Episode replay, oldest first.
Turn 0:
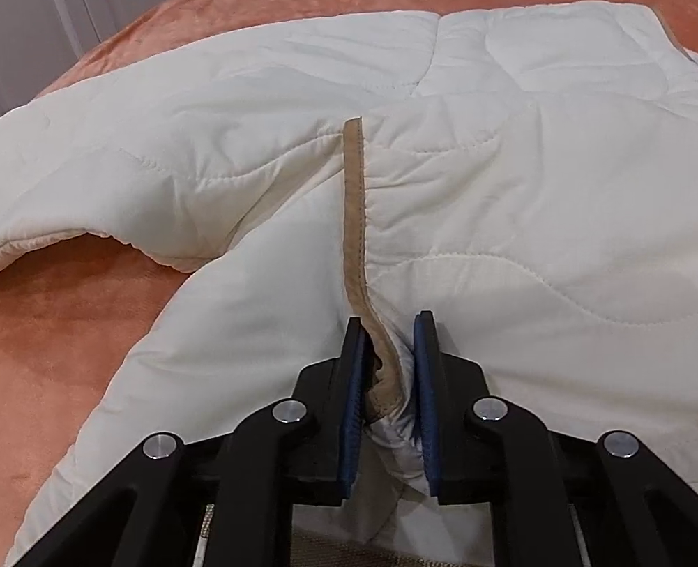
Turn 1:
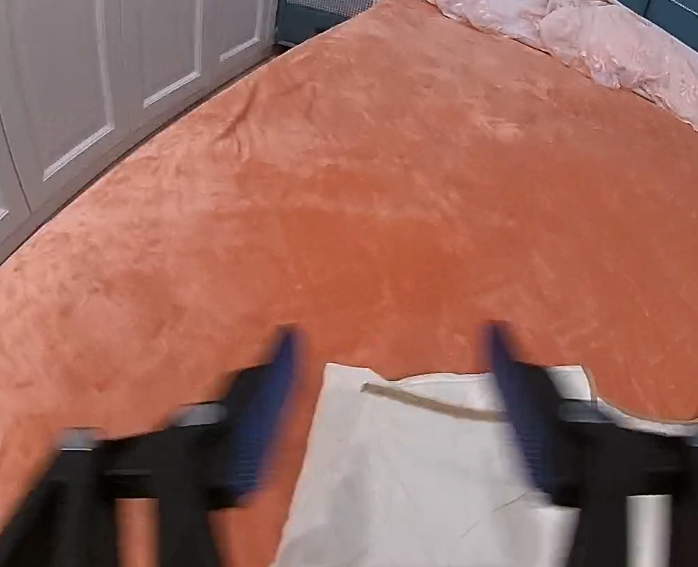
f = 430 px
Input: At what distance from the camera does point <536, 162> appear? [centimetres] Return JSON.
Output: {"answer_cm": 55.7}
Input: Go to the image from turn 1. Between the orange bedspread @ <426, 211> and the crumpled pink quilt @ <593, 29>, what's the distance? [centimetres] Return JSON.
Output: {"answer_cm": 103.9}
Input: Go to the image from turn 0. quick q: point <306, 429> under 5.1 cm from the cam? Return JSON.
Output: {"answer": false}
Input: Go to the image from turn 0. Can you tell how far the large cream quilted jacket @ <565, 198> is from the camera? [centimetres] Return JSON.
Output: {"answer_cm": 12.1}
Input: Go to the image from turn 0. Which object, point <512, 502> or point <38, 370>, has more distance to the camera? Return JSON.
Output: {"answer": "point <38, 370>"}
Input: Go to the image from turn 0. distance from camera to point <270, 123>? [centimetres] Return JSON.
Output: {"answer_cm": 14.8}
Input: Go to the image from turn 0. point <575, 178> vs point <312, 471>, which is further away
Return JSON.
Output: {"answer": "point <575, 178>"}
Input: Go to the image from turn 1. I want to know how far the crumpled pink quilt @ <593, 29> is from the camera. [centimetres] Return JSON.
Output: {"answer_cm": 94.2}
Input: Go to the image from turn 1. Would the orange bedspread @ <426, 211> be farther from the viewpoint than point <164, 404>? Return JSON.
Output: {"answer": true}
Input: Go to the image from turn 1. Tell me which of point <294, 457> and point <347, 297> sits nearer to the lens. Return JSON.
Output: {"answer": "point <294, 457>"}
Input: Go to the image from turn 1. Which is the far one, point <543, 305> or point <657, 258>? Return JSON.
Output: {"answer": "point <657, 258>"}
